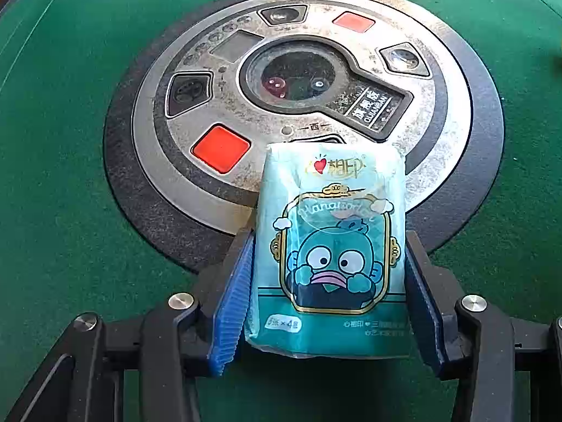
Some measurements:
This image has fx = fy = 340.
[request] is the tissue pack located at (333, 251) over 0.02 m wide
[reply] yes
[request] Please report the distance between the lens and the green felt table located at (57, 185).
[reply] 0.143 m
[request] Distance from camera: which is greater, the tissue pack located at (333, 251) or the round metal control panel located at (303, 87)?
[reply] the round metal control panel
